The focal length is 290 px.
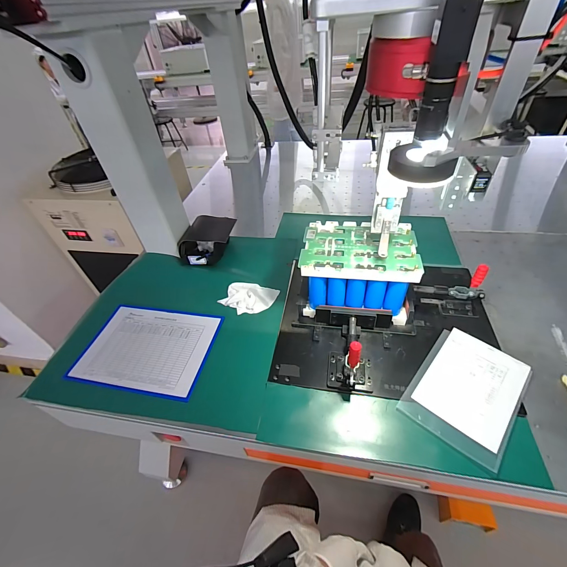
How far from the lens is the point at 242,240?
0.97 meters

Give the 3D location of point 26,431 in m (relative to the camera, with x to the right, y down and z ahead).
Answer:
(-1.151, 0.665, 1.294)

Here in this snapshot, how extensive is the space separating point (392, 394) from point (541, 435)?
0.24 m

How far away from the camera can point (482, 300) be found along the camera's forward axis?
704 mm

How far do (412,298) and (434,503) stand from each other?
2.803ft

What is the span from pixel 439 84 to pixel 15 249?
1.47 m

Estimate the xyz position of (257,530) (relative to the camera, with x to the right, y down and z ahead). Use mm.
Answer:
(-50, 469, 547)

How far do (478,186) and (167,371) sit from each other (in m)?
0.66

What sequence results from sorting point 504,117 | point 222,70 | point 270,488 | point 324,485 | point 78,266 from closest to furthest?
point 504,117
point 270,488
point 324,485
point 222,70
point 78,266

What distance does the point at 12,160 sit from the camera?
1.07 meters

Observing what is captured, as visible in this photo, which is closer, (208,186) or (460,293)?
(460,293)

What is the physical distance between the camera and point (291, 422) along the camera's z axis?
21.80 inches

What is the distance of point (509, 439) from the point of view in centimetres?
49.0

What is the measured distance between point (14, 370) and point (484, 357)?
2.07 m

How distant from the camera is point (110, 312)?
2.506 feet

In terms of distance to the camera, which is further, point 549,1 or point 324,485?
point 324,485

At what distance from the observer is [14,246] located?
1119mm

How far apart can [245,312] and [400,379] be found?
0.39m

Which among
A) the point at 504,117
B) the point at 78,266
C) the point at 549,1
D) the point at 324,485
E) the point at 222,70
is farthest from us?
the point at 78,266

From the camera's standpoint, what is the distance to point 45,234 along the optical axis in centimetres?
120.3

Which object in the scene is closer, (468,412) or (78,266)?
(468,412)

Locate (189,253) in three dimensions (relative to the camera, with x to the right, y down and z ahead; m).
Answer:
(-0.296, -0.094, 0.908)

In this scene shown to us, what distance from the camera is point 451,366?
1.941ft
